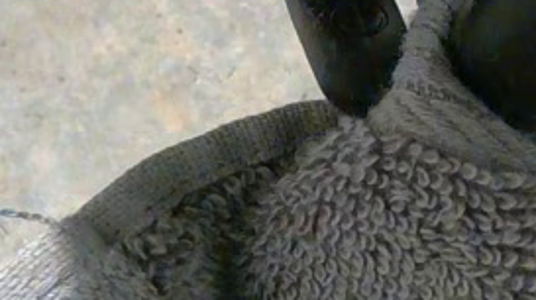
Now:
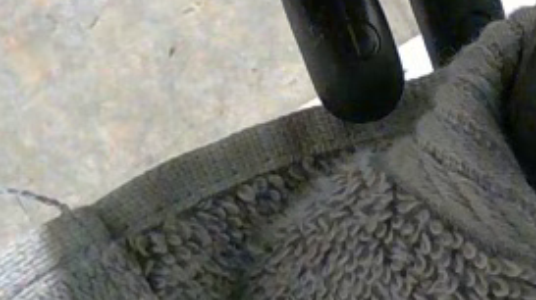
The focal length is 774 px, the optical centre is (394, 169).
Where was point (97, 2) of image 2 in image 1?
[233, 54]
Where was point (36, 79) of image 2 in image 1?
[178, 128]
